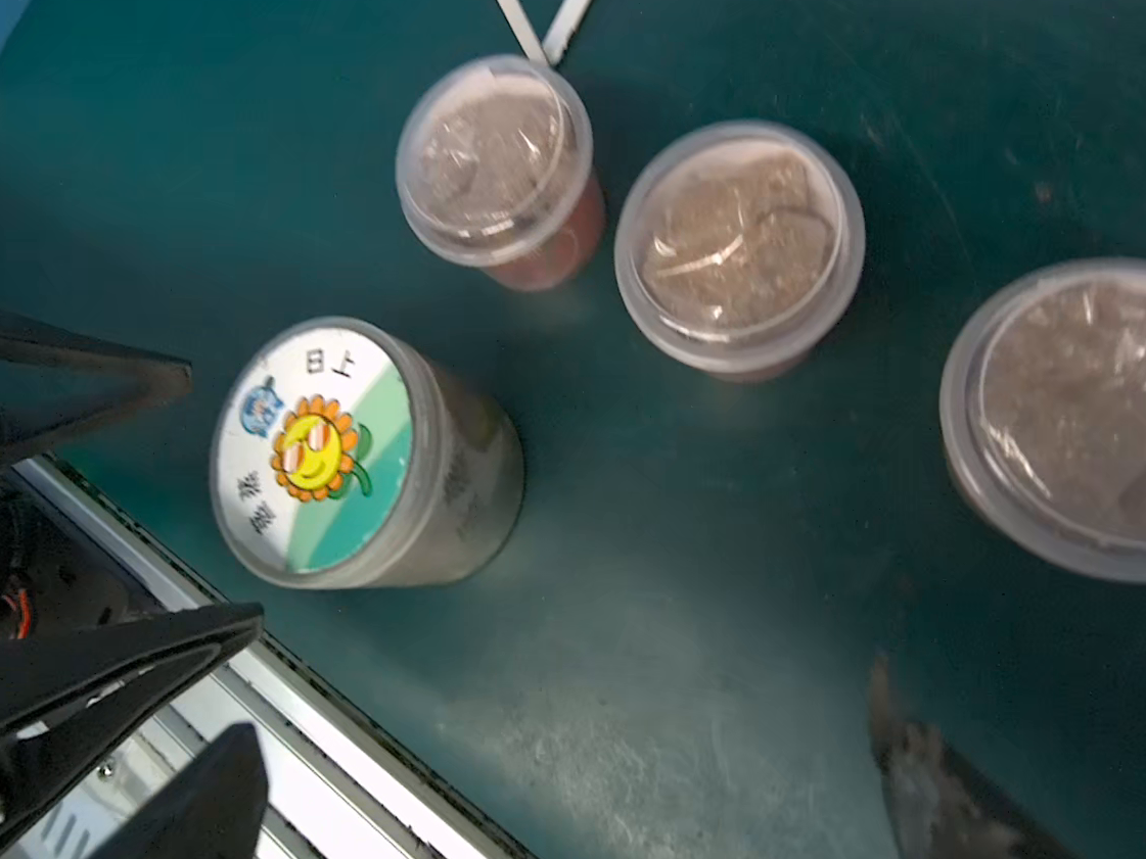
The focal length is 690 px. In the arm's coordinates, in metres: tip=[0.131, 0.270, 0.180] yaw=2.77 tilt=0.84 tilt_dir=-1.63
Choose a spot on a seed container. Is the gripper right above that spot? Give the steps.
Seed container: at (325, 454)
Spot straight below the gripper: (719, 689)
Error right in the image: about -0.111 m
Error up in the image: about 0.070 m
Image right, in the arm's axes = (cos(yaw), sin(yaw)) = (cos(2.77), sin(2.77)) = (-0.932, 0.363)
Image up, in the arm's axes = (-sin(yaw), cos(yaw)) = (-0.363, -0.932)
Move = error right * image right + error up * image up = -0.111 * (-0.932, 0.363) + 0.070 * (-0.363, -0.932) = (0.078, -0.106) m
Target = tip + move = (0.131, 0.270) + (0.078, -0.106) = (0.209, 0.164) m
Distance to move = sqrt(0.078^2 + (-0.106)^2) = 0.132 m
Lined up (within 0.02 m)? 0.132 >= 0.02, so no
